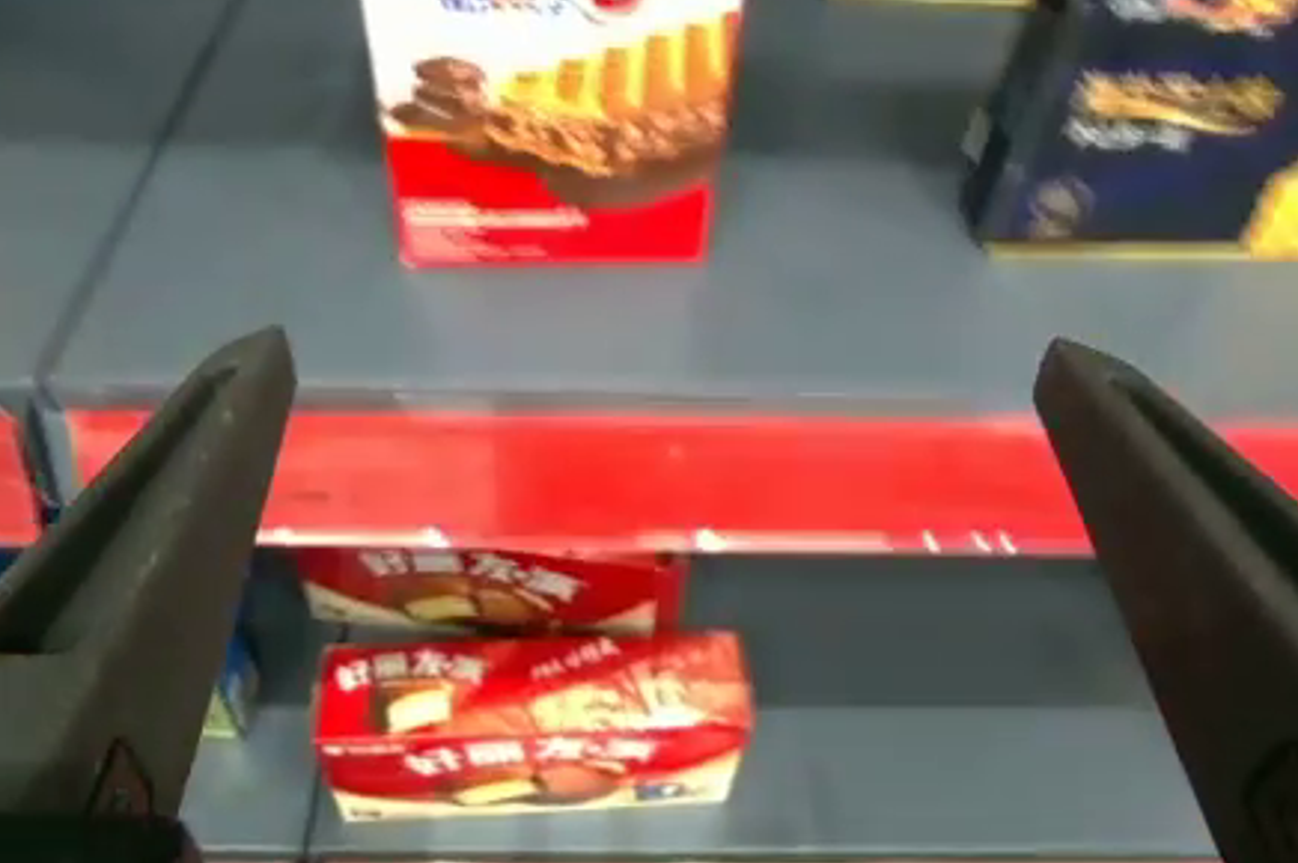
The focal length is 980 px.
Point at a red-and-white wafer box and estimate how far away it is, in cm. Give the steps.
Position in the image: (546, 52)
Endpoints: (370, 62), (736, 62)
Apparent size = 736 − 370 = 366 px
Real size ≈ 10.1 cm
Distance = focal length × real size ÷ apparent size = 980 × 10.1 ÷ 366 = 27.0 cm
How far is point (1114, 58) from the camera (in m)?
0.283
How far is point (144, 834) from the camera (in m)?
0.061
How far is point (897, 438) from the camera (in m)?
0.285
